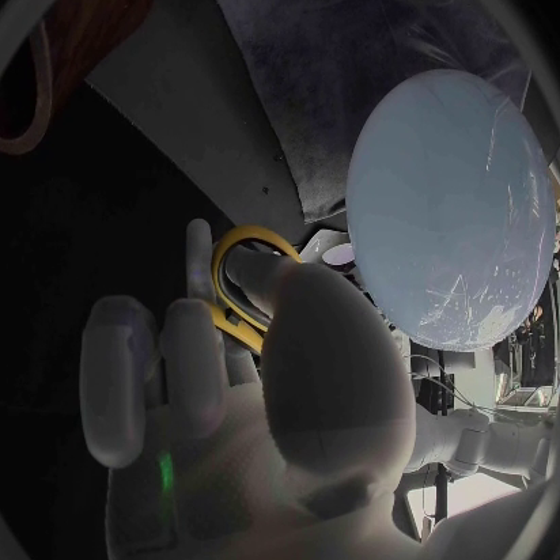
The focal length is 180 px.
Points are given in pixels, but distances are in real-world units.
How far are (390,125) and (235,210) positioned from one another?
0.230 m

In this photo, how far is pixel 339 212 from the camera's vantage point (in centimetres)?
31.3

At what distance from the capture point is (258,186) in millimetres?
242

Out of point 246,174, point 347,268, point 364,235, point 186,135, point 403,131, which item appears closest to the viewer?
point 403,131

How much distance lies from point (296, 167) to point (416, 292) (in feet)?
0.600

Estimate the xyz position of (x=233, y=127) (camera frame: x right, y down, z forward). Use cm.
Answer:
(-4.6, -13.0, 16.5)

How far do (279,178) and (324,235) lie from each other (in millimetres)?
168

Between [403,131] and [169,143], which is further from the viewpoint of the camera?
[169,143]

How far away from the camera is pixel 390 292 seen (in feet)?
0.373

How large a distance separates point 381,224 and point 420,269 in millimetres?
32

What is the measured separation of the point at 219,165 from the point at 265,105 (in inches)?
3.32

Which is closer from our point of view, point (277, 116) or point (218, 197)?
point (277, 116)

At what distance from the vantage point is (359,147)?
0.367 feet

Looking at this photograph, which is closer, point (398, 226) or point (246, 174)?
point (398, 226)

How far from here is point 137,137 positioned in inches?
5.60

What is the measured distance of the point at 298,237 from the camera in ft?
1.226

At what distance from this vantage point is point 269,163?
0.695ft

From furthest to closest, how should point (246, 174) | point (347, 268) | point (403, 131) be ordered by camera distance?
1. point (347, 268)
2. point (246, 174)
3. point (403, 131)

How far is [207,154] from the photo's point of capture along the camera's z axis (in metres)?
0.185

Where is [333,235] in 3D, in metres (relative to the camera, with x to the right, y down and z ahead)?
(0.113, -0.075, 0.375)

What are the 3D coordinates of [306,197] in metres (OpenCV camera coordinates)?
(0.042, -0.102, 0.273)

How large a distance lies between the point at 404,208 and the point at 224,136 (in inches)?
7.04

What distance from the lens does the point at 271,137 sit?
181 millimetres
